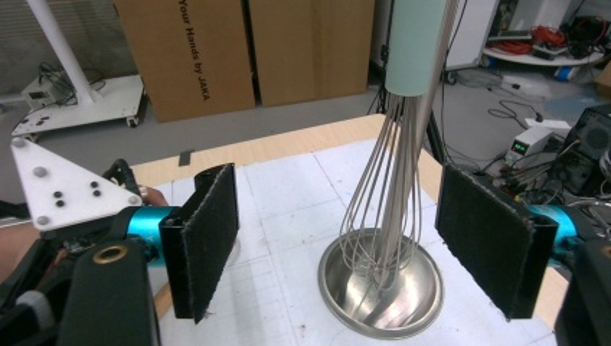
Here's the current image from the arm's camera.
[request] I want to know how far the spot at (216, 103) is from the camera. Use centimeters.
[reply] 191.3cm.
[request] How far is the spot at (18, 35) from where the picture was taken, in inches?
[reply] 80.5in.
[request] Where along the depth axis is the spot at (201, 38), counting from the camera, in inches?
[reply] 65.8in.
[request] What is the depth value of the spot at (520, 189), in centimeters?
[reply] 133.5cm.
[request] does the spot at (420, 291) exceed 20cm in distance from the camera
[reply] Yep.
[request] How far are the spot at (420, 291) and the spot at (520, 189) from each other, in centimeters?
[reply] 126.4cm.
